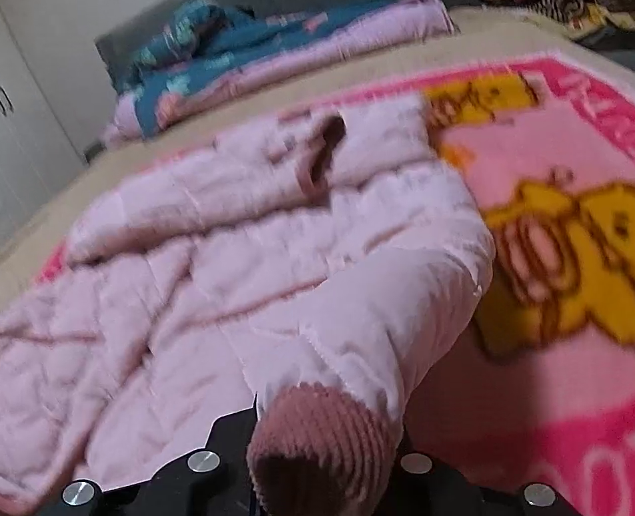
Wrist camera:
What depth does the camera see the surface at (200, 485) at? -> 6.8 centimeters
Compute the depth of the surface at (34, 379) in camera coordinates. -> 30.4 centimeters
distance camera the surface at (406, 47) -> 112.6 centimeters
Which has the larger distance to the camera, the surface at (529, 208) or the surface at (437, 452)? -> the surface at (529, 208)
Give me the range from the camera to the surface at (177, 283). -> 36.9 centimeters
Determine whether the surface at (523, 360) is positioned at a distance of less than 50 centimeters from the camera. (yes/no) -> yes
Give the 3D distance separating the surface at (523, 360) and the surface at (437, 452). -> 7.4 centimeters
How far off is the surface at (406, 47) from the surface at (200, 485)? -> 130.0 centimeters
